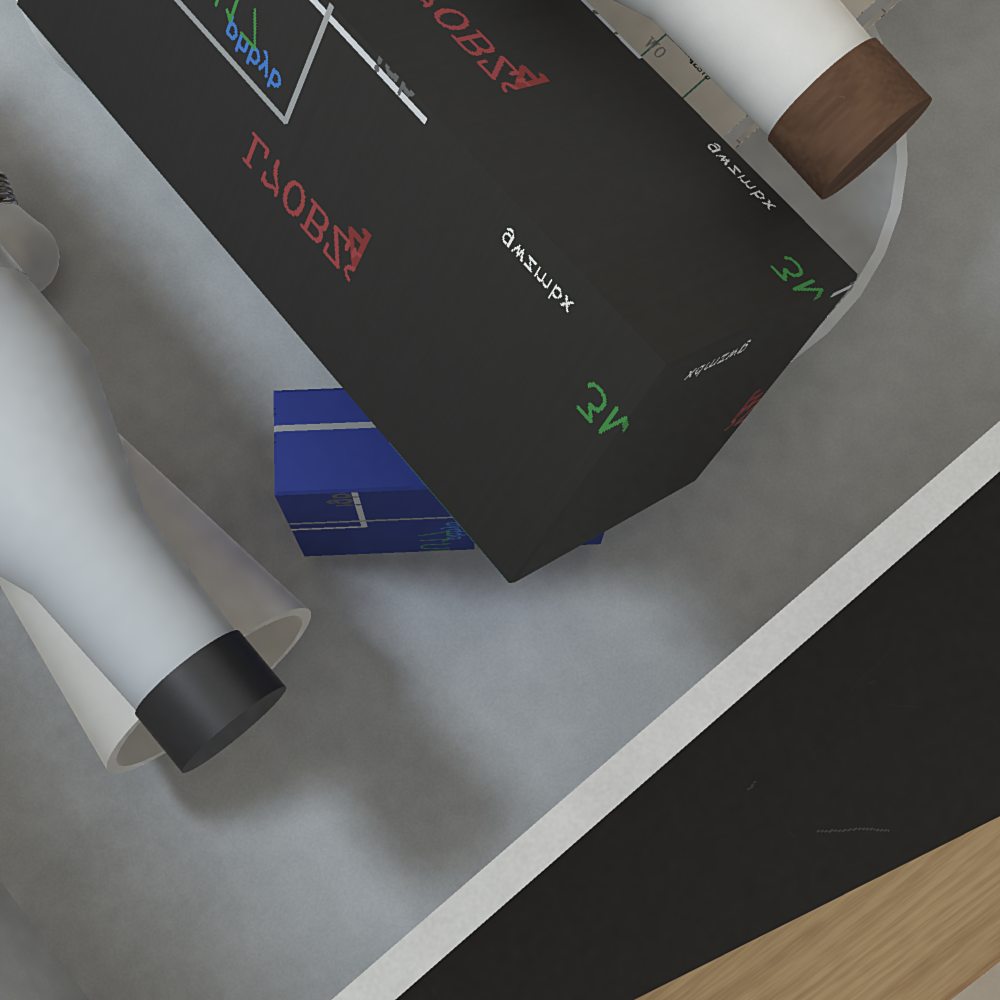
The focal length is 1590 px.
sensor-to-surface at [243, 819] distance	436 millimeters
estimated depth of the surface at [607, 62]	349 millimeters
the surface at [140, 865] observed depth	433 millimeters
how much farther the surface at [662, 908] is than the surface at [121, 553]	80 millimeters
